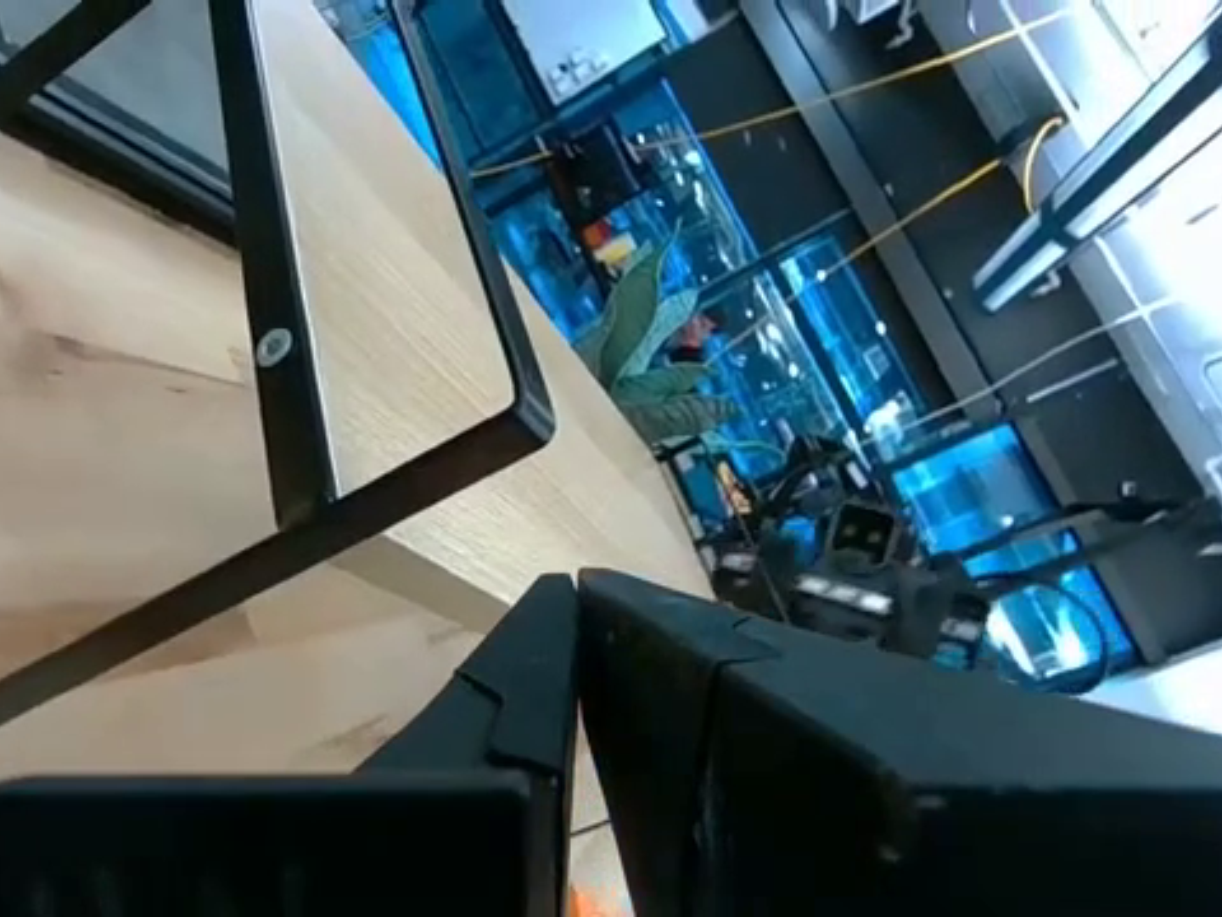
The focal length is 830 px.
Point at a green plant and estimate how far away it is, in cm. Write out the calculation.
Pixel: (660, 403)
Endpoints: (617, 288), (701, 434)
Size in the image = √((701 - 617)² + (434 - 288)²) = 168 px
True size ≈ 11.8 cm
Distance = focal length × true size / size in the image = 830 × 11.8 / 168 = 58.3 cm
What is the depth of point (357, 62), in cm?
26.1
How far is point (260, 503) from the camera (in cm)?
37.8
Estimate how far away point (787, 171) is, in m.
4.304
